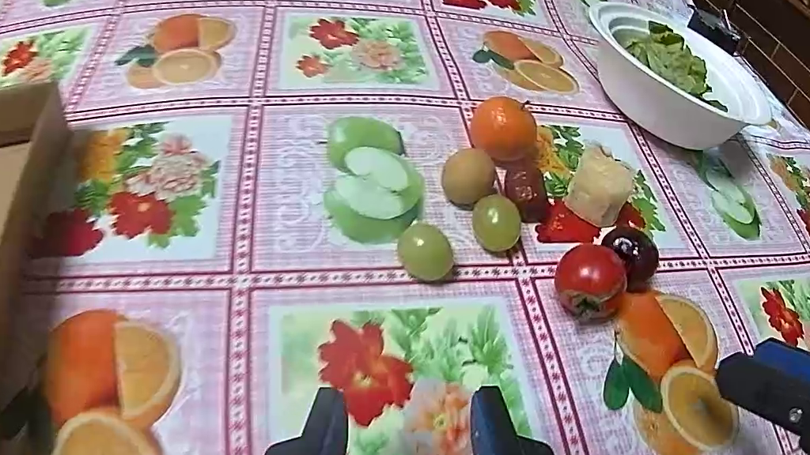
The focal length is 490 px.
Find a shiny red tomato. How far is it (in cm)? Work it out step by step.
Pixel: (588, 273)
Edges: (590, 243), (590, 319)
Size in the image = 319 − 243 = 76 px
True size ≈ 3.2 cm
Depth = focal length × true size / size in the image = 490 × 3.2 / 76 = 20.6 cm
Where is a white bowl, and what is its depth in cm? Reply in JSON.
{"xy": [645, 99], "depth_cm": 27.0}
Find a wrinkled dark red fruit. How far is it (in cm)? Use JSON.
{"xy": [631, 245], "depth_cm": 21.1}
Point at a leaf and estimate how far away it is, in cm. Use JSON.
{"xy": [645, 391], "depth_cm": 19.2}
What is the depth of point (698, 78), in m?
0.29
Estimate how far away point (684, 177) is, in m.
0.29
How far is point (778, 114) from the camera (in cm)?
37.4
